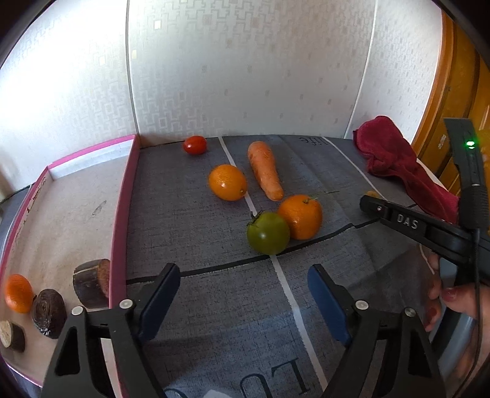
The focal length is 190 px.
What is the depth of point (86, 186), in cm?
18.5
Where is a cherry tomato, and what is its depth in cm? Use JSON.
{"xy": [195, 144], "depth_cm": 22.5}
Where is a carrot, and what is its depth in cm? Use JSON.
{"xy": [265, 170], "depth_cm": 19.2}
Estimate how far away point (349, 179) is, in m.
0.23
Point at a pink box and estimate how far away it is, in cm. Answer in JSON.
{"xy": [121, 214], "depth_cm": 13.7}
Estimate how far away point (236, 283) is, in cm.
13.1
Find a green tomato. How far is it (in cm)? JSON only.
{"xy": [268, 233], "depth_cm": 13.2}
